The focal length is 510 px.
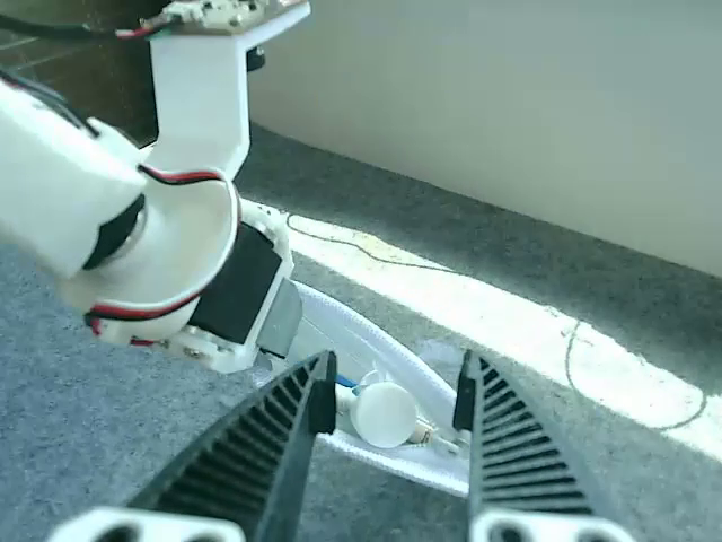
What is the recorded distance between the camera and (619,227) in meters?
0.470

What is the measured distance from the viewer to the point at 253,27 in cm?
17.3

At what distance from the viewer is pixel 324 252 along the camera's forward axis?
506mm

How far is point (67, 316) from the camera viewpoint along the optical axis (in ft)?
1.545

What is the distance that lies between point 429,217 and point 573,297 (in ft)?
0.552

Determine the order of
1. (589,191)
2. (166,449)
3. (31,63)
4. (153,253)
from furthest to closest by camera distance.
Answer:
(31,63) > (589,191) > (166,449) > (153,253)

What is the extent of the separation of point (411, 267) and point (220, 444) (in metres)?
0.396

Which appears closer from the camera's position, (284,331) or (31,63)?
(284,331)

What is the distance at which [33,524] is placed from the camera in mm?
335

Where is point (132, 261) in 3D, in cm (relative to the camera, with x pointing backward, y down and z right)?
(-13.7, -0.3, -6.5)

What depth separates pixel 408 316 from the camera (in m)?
0.436

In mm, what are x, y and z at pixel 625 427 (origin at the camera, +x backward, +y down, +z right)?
(-349, 107, 172)

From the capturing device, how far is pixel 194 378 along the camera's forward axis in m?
0.408

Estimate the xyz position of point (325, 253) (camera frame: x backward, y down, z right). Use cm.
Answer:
(-50.4, -1.8, -4.8)

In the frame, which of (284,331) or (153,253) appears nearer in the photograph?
(153,253)

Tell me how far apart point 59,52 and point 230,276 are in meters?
0.645

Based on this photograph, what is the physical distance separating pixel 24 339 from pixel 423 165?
0.426m

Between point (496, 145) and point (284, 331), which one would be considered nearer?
point (284, 331)

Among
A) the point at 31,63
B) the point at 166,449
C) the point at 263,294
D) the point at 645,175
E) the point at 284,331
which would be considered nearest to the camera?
the point at 263,294

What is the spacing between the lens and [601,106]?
1.356 feet

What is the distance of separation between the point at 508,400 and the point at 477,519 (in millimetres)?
34

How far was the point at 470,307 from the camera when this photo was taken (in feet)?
1.438

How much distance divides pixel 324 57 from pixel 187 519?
22.05 inches
